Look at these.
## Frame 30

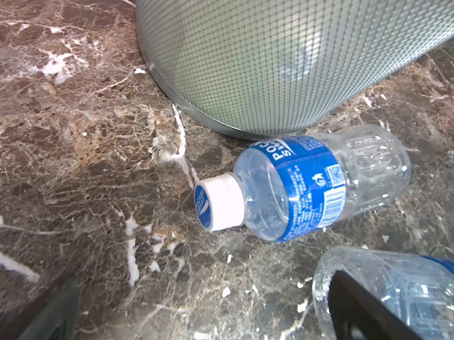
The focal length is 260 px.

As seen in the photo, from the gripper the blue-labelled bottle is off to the right.
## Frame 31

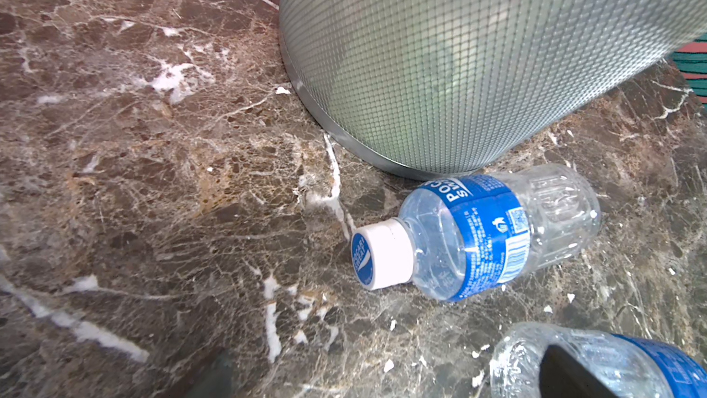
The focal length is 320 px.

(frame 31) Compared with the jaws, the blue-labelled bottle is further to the right in the image.
